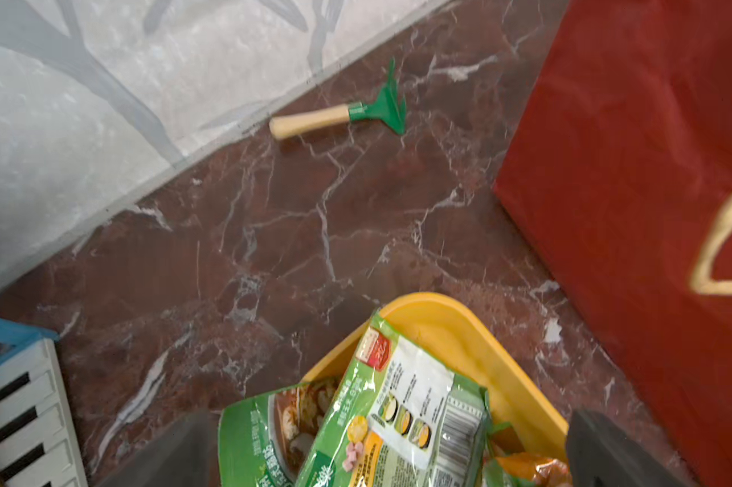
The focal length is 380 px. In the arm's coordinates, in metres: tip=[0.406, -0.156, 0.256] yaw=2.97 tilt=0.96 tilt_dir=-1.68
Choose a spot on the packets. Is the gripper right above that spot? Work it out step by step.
Packets: pixel (376, 466)
Going straight down, the gripper lands at: (413, 433)
Gap right in the picture ≈ -0.024 m
Gap up in the picture ≈ -0.018 m
Picture right, in the arm's axes = (cos(yaw), sin(yaw)) = (cos(2.97), sin(2.97)) = (-0.985, 0.171)
Picture up, in the arm's axes = (-sin(yaw), cos(yaw)) = (-0.171, -0.985)
Move = gap right · picture right + gap up · picture up = -0.024 · (-0.985, 0.171) + (-0.018) · (-0.171, -0.985) = (0.027, 0.014) m
New position = tip + move = (0.406, -0.156) + (0.027, 0.014) = (0.433, -0.142) m
Distance to move = √(0.027² + 0.014²) = 0.030 m
Lined up (within 0.02 m)? 0.030 ≥ 0.02, so no
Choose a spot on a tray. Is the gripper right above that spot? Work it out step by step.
Tray: pixel (441, 319)
Going straight down, the gripper lands at: (413, 433)
Gap right in the picture ≈ 0.025 m
Gap up in the picture ≈ 0.075 m
Picture right, in the arm's axes = (cos(yaw), sin(yaw)) = (cos(2.97), sin(2.97)) = (-0.985, 0.171)
Picture up, in the arm's axes = (-sin(yaw), cos(yaw)) = (-0.171, -0.985)
Move = gap right · picture right + gap up · picture up = 0.025 · (-0.985, 0.171) + 0.075 · (-0.171, -0.985) = (-0.037, -0.070) m
New position = tip + move = (0.406, -0.156) + (-0.037, -0.070) = (0.369, -0.226) m
Distance to move = √((-0.037)² + (-0.070)²) = 0.079 m
Lined up (within 0.02 m)? 0.079 ≥ 0.02, so no
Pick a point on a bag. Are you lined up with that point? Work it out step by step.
Bag: pixel (671, 170)
Going straight down, the gripper lands at: (413, 433)
Gap right in the picture ≈ 0.129 m
Gap up in the picture ≈ 0.100 m
Picture right, in the arm's axes = (cos(yaw), sin(yaw)) = (cos(2.97), sin(2.97)) = (-0.985, 0.171)
Picture up, in the arm's axes = (-sin(yaw), cos(yaw)) = (-0.171, -0.985)
Move = gap right · picture right + gap up · picture up = 0.129 · (-0.985, 0.171) + 0.100 · (-0.171, -0.985) = (-0.144, -0.076) m
New position = tip + move = (0.406, -0.156) + (-0.144, -0.076) = (0.262, -0.232) m
Distance to move = √((-0.144)² + (-0.076)²) = 0.163 m
Lined up (within 0.02 m)? 0.163 ≥ 0.02, so no
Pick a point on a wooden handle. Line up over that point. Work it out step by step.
Wooden handle: pixel (340, 115)
Going straight down, the gripper lands at: (413, 433)
Gap right in the picture ≈ -0.073 m
Gap up in the picture ≈ 0.296 m
Picture right, in the arm's axes = (cos(yaw), sin(yaw)) = (cos(2.97), sin(2.97)) = (-0.985, 0.171)
Picture up, in the arm's axes = (-sin(yaw), cos(yaw)) = (-0.171, -0.985)
Move = gap right · picture right + gap up · picture up = -0.073 · (-0.985, 0.171) + 0.296 · (-0.171, -0.985) = (0.021, -0.304) m
New position = tip + move = (0.406, -0.156) + (0.021, -0.304) = (0.427, -0.460) m
Distance to move = √(0.021² + (-0.304)²) = 0.305 m
Already lined up (within 0.02 m)? 0.305 ≥ 0.02, so no
